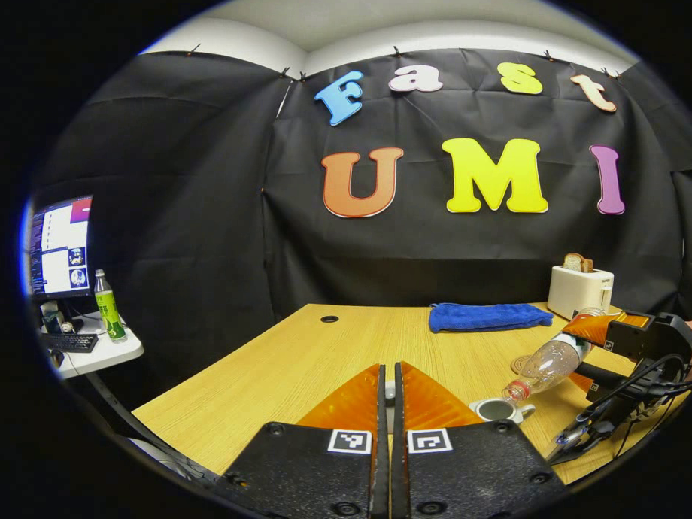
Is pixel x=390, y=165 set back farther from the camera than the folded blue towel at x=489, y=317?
yes
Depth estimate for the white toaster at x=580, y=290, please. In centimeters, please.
37.9 cm
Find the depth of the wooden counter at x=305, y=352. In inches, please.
18.1 in
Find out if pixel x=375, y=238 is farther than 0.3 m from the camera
yes
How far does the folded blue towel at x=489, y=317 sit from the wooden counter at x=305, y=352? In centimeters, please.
45.7 cm
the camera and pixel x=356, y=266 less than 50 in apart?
yes
